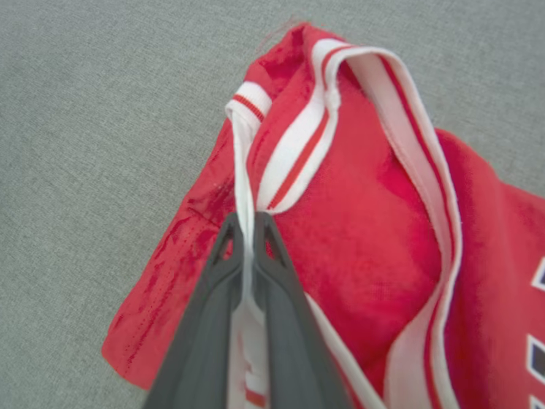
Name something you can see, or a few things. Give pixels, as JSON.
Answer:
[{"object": "garment", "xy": [369, 244]}]

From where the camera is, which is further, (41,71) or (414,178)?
(41,71)

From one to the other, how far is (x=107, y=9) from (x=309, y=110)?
8.21 inches

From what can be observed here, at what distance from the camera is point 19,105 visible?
200 millimetres

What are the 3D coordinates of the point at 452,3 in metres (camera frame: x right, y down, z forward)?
(0.123, -0.138, 0.207)

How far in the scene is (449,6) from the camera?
0.206 m

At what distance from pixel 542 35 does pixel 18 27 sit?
0.387 metres

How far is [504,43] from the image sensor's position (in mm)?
193

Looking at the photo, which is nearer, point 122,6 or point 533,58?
point 533,58

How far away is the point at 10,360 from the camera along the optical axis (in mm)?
161

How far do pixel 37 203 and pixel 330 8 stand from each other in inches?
9.25

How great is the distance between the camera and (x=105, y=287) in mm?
162

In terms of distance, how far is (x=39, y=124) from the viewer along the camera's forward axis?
0.634 ft

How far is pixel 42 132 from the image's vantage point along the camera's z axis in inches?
7.51

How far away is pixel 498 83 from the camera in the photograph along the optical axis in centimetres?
18.2

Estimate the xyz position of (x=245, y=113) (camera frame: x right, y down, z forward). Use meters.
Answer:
(-0.011, -0.037, 0.120)

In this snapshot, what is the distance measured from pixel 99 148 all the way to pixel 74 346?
0.389ft

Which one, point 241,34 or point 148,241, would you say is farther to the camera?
point 241,34
